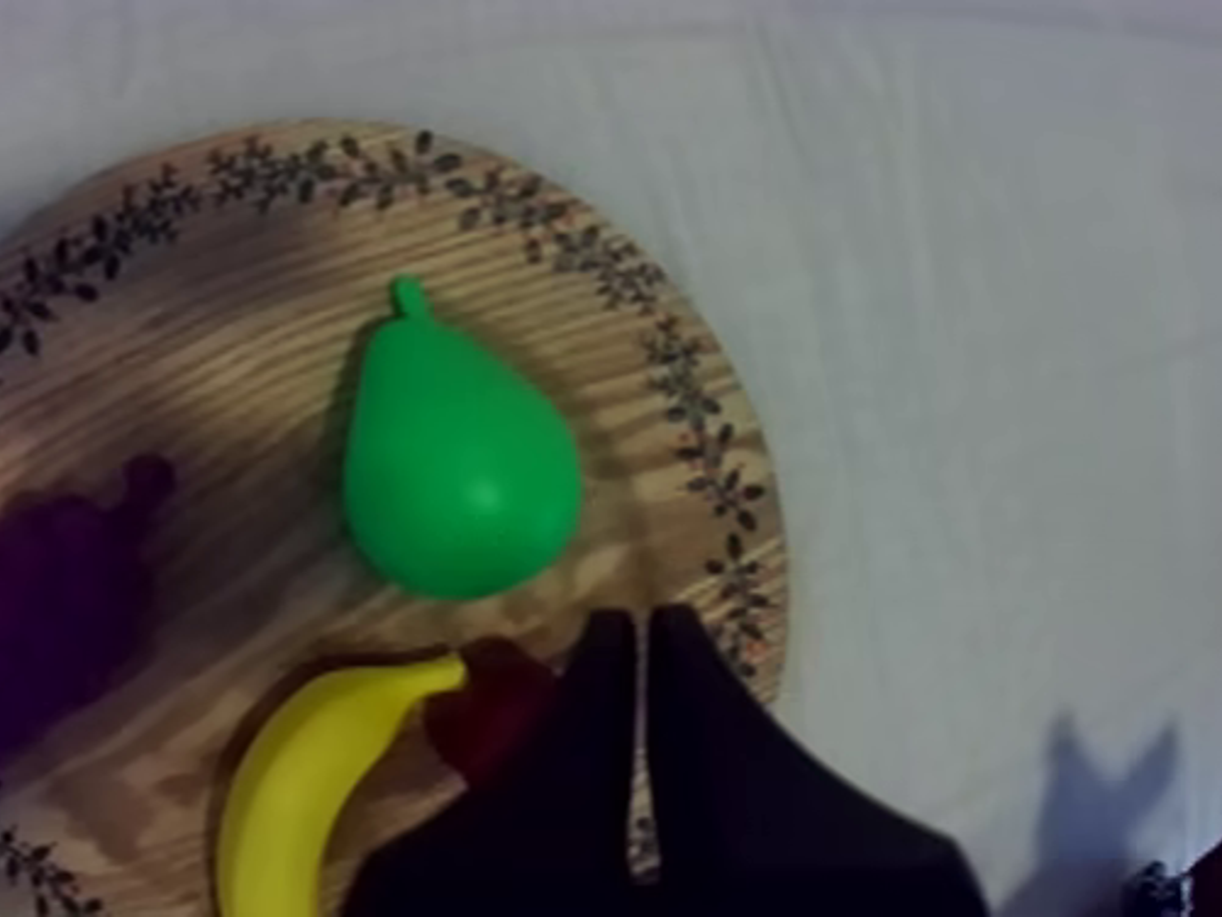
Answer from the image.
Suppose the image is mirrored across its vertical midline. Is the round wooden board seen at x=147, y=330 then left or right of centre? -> right
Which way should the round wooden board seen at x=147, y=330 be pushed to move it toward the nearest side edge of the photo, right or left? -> left
